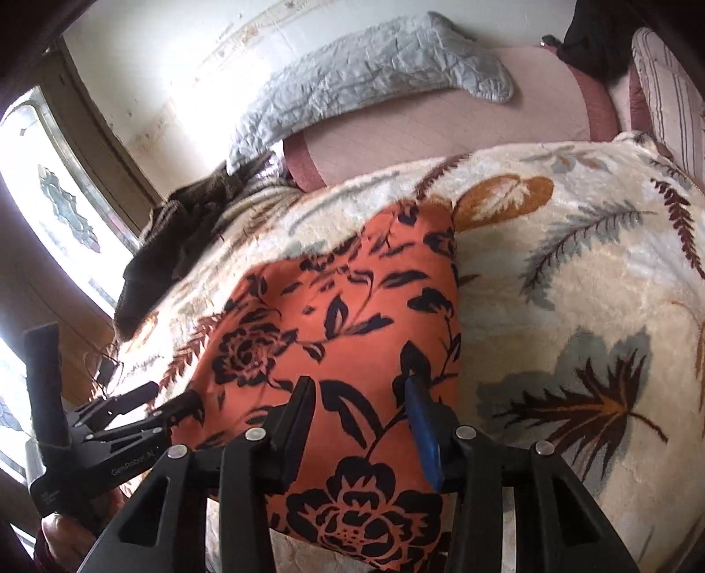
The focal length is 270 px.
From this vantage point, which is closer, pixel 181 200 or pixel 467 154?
pixel 467 154

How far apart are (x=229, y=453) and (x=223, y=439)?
11.9cm

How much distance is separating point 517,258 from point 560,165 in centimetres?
23.8

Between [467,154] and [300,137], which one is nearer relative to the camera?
[467,154]

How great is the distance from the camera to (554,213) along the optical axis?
23.6 cm

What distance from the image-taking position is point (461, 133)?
42.1 centimetres

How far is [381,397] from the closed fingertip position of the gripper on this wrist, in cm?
1.4

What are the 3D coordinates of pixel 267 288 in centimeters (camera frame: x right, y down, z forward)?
(-9.2, -2.3, 26.6)

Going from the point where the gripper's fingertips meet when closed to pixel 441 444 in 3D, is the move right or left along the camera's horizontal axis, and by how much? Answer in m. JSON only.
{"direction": "right", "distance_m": 0.024}

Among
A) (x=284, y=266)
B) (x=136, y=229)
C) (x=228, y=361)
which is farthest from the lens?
(x=136, y=229)

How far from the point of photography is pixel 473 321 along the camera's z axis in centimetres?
21.0

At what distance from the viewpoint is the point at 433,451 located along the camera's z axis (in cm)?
7.1

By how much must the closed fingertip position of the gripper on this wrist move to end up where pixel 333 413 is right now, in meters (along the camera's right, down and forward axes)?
(-0.014, 0.018, 0.007)

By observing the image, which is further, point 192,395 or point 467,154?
point 467,154

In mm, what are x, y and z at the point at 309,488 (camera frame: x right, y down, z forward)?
(-25, 91, 117)

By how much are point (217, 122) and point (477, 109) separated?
943 millimetres

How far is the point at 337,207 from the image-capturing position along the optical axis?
0.447 m

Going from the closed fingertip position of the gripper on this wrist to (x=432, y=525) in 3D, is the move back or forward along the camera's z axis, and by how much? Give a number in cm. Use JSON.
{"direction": "back", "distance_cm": 3.5}

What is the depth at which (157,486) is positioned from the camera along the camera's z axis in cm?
4.7

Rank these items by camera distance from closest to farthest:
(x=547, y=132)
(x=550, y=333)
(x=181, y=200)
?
(x=550, y=333) → (x=547, y=132) → (x=181, y=200)

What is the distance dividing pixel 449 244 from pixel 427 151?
15.45 inches

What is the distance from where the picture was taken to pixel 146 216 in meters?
0.954

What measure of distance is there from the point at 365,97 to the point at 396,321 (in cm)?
45.8

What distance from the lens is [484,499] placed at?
4.7 cm

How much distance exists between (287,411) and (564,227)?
1.008ft

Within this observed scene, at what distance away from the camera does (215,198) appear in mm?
645

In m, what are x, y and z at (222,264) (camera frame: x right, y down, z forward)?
(-0.273, -0.094, 0.494)
